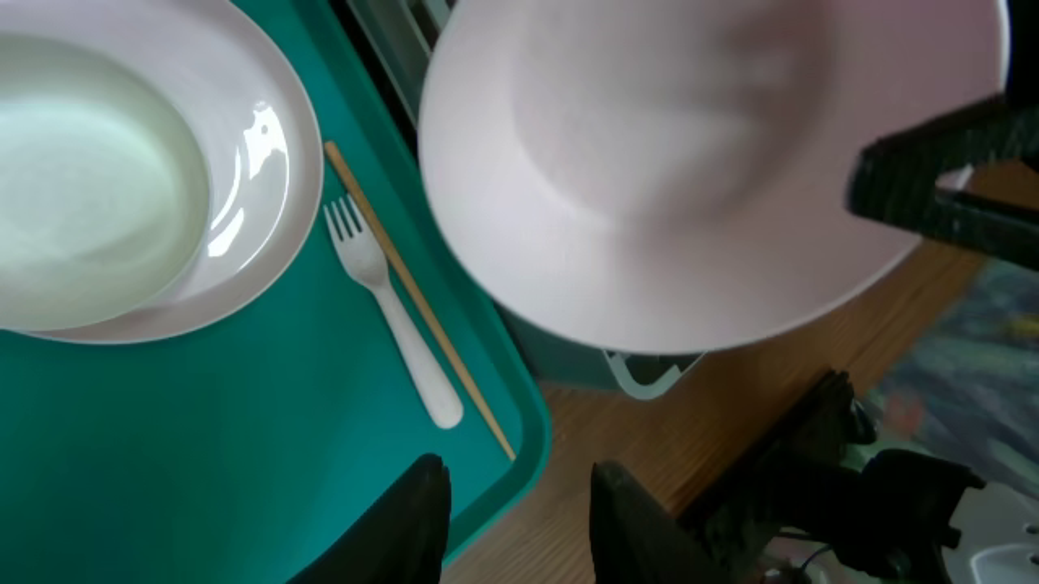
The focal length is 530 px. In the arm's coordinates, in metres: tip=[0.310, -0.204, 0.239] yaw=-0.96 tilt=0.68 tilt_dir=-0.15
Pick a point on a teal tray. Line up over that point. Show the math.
Teal tray: pixel (203, 448)
Spot straight below the gripper: (315, 353)
Offset right in the picture ≈ -0.057 m
Offset up in the picture ≈ -0.049 m
Picture right, in the arm's axes = (cos(yaw), sin(yaw)) = (cos(-0.96), sin(-0.96)) = (0.574, -0.819)
Picture up, in the arm's axes = (-sin(yaw), cos(yaw)) = (0.819, 0.574)
Move = offset right · picture right + offset up · picture up = -0.057 · (0.574, -0.819) + (-0.049) · (0.819, 0.574) = (-0.073, 0.019) m
Target = tip + move = (0.310, -0.204) + (-0.073, 0.019) = (0.237, -0.185) m
Distance to move = √((-0.073)² + 0.019²) = 0.075 m
Lined up to begin with (within 0.02 m)? 0.075 ≥ 0.02, so no
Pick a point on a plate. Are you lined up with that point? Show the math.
Plate: pixel (189, 42)
Spot straight below the gripper: (315, 353)
Offset right in the picture ≈ -0.066 m
Offset up in the picture ≈ 0.165 m
Picture right, in the arm's axes = (cos(yaw), sin(yaw)) = (cos(-0.96), sin(-0.96)) = (0.574, -0.819)
Picture up, in the arm's axes = (-sin(yaw), cos(yaw)) = (0.819, 0.574)
Move = offset right · picture right + offset up · picture up = -0.066 · (0.574, -0.819) + 0.165 · (0.819, 0.574) = (0.097, 0.149) m
Target = tip + move = (0.310, -0.204) + (0.097, 0.149) = (0.407, -0.055) m
Distance to move = √(0.097² + 0.149²) = 0.178 m
Lined up (within 0.02 m)? 0.178 ≥ 0.02, so no
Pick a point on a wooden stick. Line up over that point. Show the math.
Wooden stick: pixel (333, 153)
Spot straight below the gripper: (315, 353)
Offset right in the picture ≈ 0.007 m
Offset up in the picture ≈ 0.117 m
Picture right, in the arm's axes = (cos(yaw), sin(yaw)) = (cos(-0.96), sin(-0.96)) = (0.574, -0.819)
Picture up, in the arm's axes = (-sin(yaw), cos(yaw)) = (0.819, 0.574)
Move = offset right · picture right + offset up · picture up = 0.007 · (0.574, -0.819) + 0.117 · (0.819, 0.574) = (0.100, 0.061) m
Target = tip + move = (0.310, -0.204) + (0.100, 0.061) = (0.410, -0.143) m
Distance to move = √(0.100² + 0.061²) = 0.117 m
Lined up to begin with (within 0.02 m)? 0.117 ≥ 0.02, so no
